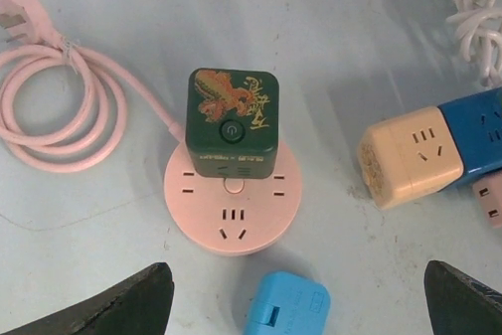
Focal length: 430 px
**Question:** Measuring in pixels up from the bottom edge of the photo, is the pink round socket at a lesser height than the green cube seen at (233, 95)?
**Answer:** Yes.

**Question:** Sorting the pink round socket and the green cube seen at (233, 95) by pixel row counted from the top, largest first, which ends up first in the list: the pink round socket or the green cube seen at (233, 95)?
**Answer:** The pink round socket.

